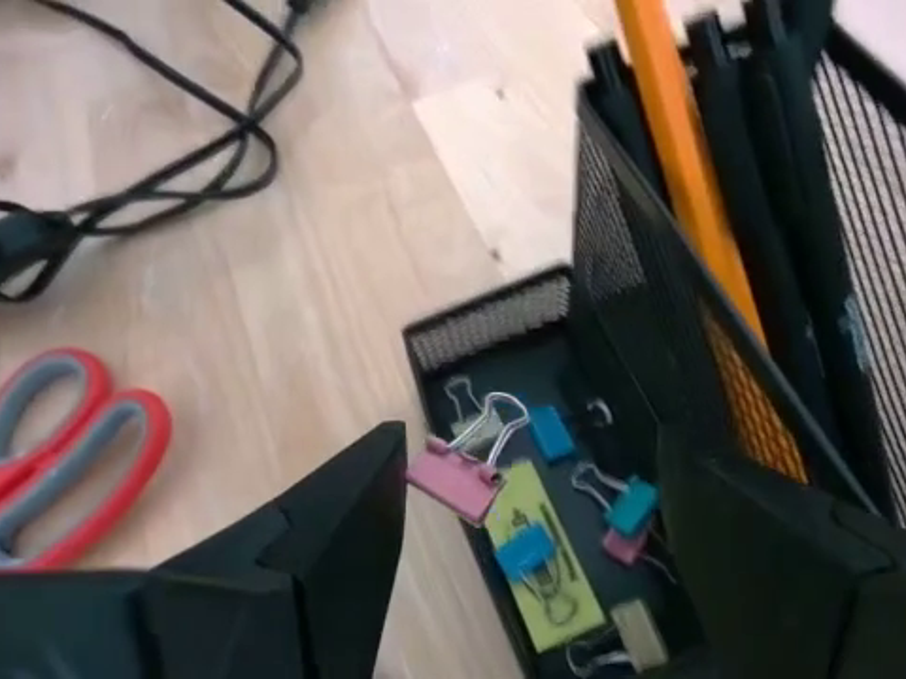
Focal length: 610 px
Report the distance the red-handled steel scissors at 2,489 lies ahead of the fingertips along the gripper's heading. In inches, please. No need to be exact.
Looks like 3 in.
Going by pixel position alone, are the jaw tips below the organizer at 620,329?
Yes.
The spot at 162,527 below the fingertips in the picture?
Yes.
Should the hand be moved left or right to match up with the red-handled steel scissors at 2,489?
I'd say left.
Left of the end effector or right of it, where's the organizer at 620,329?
Hmm, right.
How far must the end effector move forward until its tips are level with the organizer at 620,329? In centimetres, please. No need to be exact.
Still 5 cm.
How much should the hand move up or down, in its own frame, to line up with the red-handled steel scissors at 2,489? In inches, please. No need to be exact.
You'd move 2 in down.
